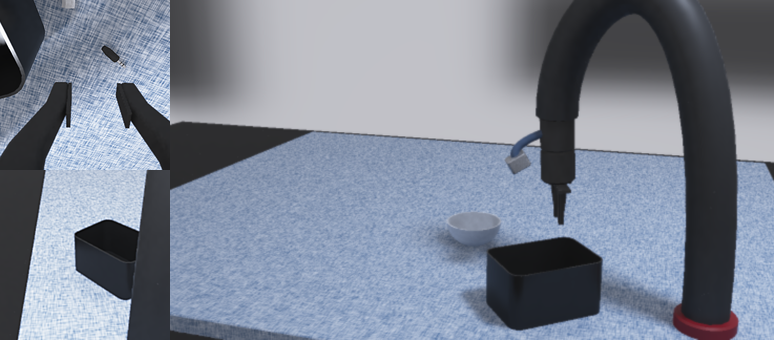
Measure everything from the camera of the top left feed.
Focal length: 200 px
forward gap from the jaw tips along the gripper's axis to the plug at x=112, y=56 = 9.1 cm
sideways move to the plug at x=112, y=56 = 2.6 cm right
